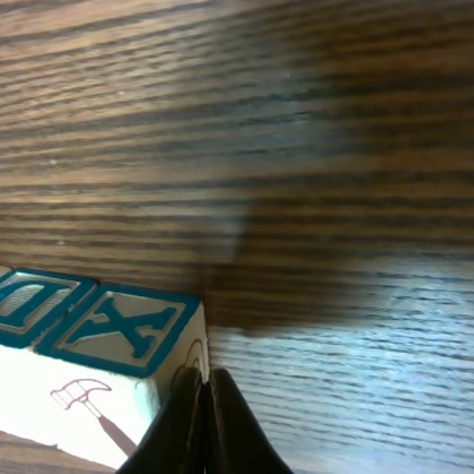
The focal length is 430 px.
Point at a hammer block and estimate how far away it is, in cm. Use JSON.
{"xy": [52, 353], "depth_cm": 9.0}
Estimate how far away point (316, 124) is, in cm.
7.9
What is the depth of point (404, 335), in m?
0.091
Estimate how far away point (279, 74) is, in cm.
7.7
